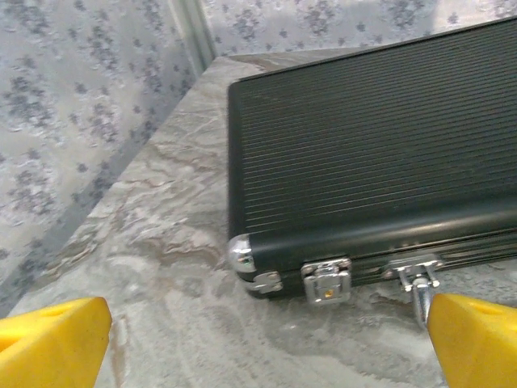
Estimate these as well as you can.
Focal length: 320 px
1. In this image, how far are the gripper's fingertips from the black case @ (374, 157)?
1) 659 millimetres
2) 300 millimetres
3) 62 millimetres
4) 137 millimetres
4)
